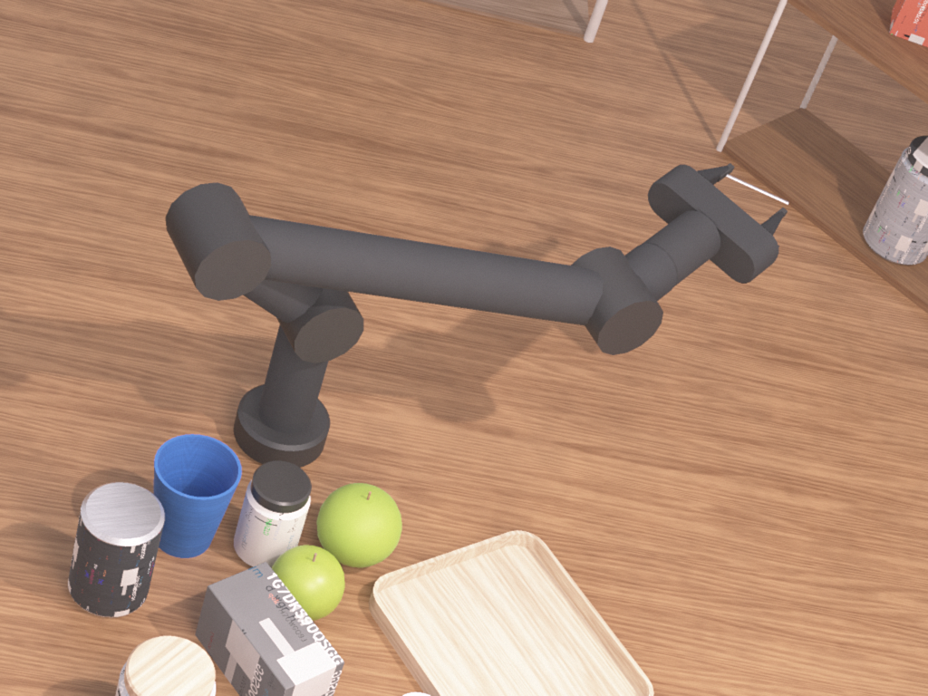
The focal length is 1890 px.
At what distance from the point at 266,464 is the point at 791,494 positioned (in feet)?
2.047

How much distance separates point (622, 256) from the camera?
1.860 meters

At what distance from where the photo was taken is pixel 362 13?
2.547 m

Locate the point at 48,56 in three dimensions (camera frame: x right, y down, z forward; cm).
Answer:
(-50.6, -35.5, 230.5)

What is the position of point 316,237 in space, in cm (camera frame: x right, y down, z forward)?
(-13.3, -10.0, 171.2)

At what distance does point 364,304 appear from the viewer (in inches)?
83.63

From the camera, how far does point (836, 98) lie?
2.697m

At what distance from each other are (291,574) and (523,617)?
0.248 meters

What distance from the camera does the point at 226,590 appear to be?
169.0cm

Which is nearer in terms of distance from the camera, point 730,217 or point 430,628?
point 430,628

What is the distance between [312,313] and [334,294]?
0.102 feet

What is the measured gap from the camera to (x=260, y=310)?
2075 millimetres

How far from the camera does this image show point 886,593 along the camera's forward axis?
6.576ft

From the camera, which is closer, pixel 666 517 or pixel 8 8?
pixel 666 517

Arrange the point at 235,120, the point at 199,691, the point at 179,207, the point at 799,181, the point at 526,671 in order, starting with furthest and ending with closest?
the point at 799,181, the point at 235,120, the point at 526,671, the point at 179,207, the point at 199,691

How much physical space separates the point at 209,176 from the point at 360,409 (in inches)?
15.36

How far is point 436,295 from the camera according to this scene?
69.46 inches
